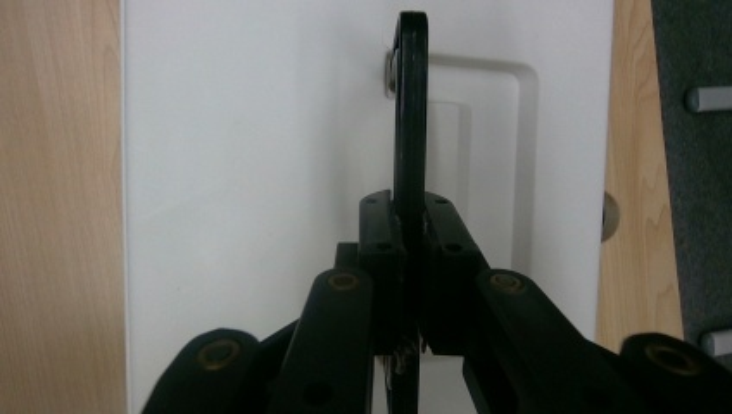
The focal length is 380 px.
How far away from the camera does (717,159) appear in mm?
1135

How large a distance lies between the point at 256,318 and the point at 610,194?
1.131 ft

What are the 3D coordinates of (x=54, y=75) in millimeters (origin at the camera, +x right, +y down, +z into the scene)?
(-214, -91, 257)

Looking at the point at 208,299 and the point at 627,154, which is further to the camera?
the point at 627,154

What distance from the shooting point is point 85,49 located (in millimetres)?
260

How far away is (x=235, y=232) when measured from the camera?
16.3cm

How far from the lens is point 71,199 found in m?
0.261

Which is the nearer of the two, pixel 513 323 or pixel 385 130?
pixel 513 323

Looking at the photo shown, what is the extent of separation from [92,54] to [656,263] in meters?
0.519

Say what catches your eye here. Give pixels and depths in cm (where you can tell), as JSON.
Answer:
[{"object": "upright handle", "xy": [410, 112], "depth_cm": 9.0}, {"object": "lid", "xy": [261, 173]}]

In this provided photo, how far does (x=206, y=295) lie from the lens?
164mm

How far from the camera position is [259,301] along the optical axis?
166mm

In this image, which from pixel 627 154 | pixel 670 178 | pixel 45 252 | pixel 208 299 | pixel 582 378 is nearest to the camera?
pixel 582 378

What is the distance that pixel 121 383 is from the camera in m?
0.271

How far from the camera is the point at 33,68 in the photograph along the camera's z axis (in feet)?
0.833

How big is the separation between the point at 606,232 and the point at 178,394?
1.313 ft

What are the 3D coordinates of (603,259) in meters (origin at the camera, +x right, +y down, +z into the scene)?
(0.227, 0.051, 0.356)

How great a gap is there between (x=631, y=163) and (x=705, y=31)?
116.4cm
